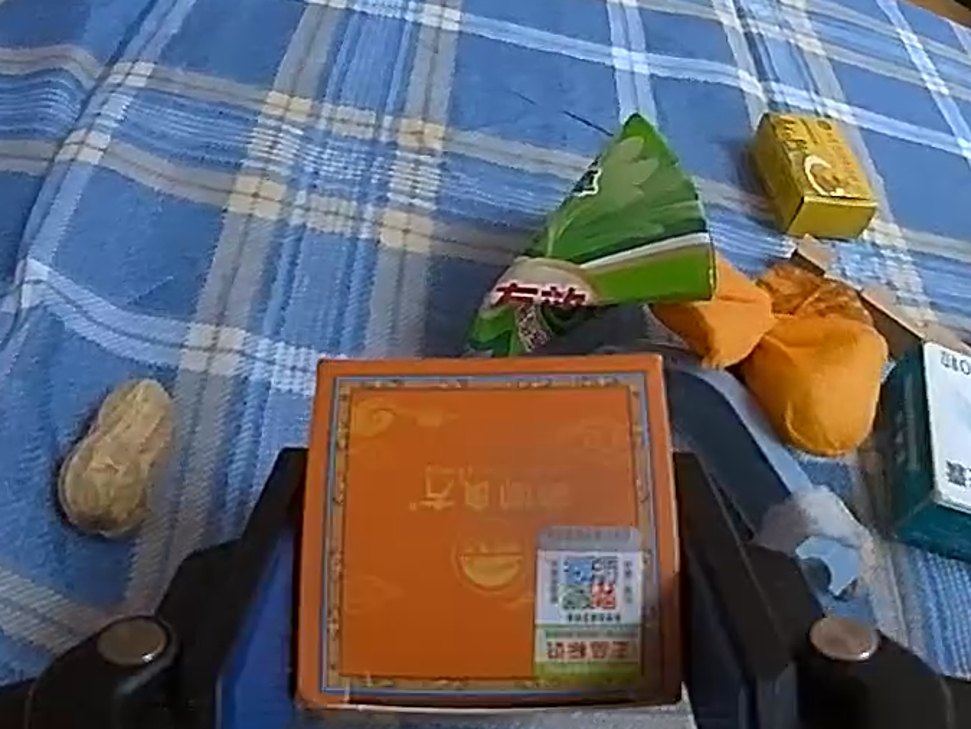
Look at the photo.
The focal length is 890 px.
Prompt: how wide the flat orange box @ (x=491, y=533) is?
Response: 4.3 cm

Prompt: Compare the depth of the blue plaid tablecloth @ (x=254, y=101) and the flat orange box @ (x=491, y=533). Which is farther?
Response: the blue plaid tablecloth

